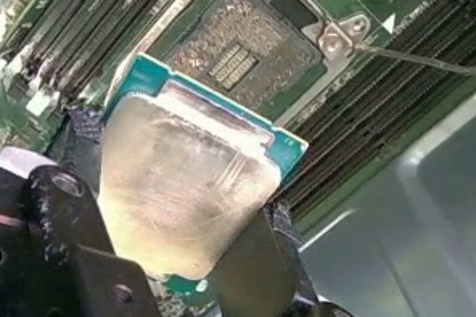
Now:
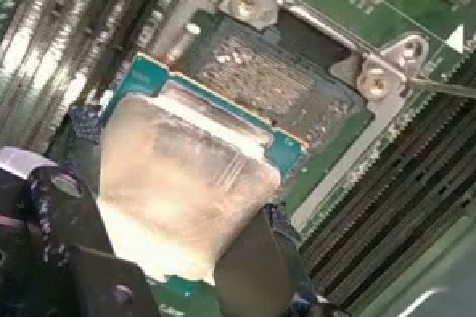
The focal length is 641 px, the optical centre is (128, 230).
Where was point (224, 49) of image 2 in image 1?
[232, 0]
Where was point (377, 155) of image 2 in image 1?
[324, 100]
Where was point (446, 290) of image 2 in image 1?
[358, 211]
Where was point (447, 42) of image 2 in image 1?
[383, 24]
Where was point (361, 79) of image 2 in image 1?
[322, 39]
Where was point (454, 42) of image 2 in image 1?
[387, 25]
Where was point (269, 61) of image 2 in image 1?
[262, 15]
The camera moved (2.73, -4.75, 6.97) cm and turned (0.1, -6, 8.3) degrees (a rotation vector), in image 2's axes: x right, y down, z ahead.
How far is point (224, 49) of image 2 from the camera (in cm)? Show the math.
Match in image 1: (232, 0)
Lens distortion: small
Corrected for the turn = (232, 0) rotated by (-0.1, 6, -8.3) degrees = (267, -21)
Shift in y = -21 - 49 = -70 px
Pixels from centre = -21 - 230 = -251 px
Depth = (focal length · move down - pixels from centre · move ahead) / shift = (641 · (-4.75) - (-251) · 6.97) / (-70) = (-3044.75 - (-1749.47)) / (-70) = -1295.28 / (-70) = 18.5 cm
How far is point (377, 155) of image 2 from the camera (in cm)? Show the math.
Match in image 1: (324, 100)
Lens distortion: small
Corrected for the turn = (324, 100) rotated by (-0.1, 6, -8.3) degrees = (378, 63)
Shift in y = 63 - 155 = -92 px
Pixels from centre = 63 - 230 = -167 px
Depth = (focal length · move down - pixels from centre · move ahead) / shift = (641 · (-4.75) - (-167) · 6.97) / (-92) = (-3044.75 - (-1163.99)) / (-92) = -1880.76 / (-92) = 20.4 cm
